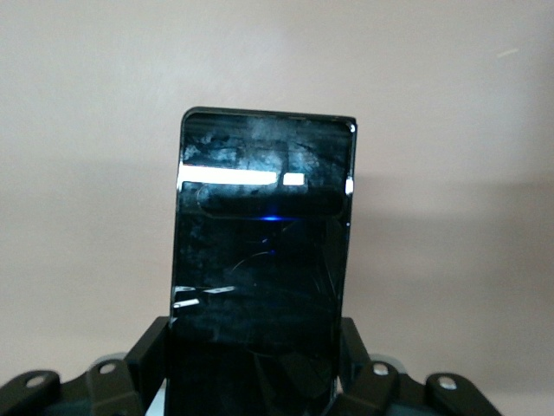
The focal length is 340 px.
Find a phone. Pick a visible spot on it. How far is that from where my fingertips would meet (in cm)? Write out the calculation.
Where the fingertips would meet: at (257, 331), depth ~ 16.4 cm
Phone: at (266, 182), depth ~ 13.7 cm
Ahead = object depth - fingertip depth = 13.7 - 16.4 = -2.7 cm
Right of the fingertips ~ 0.5 cm
Down from the fingertips ~ -7.1 cm
Distance = sqrt(ahead**2 + right**2 + down**2) = sqrt((-2.7)**2 + 0.5**2 + (-7.1)**2) = 7.6 cm
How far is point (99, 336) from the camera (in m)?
0.332
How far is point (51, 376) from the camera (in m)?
0.105
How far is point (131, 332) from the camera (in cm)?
33.1
